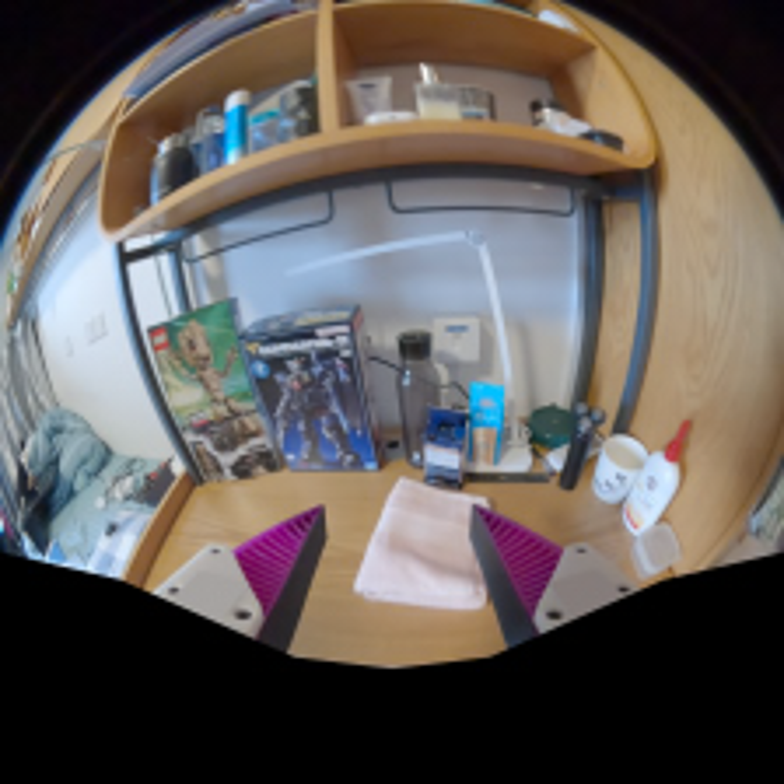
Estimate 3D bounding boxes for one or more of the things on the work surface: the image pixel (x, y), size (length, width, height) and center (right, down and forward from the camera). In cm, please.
- pink folded towel: [418, 554], [18.5, 16.7, 6.1], [5.3, 21.8, 39.7] cm

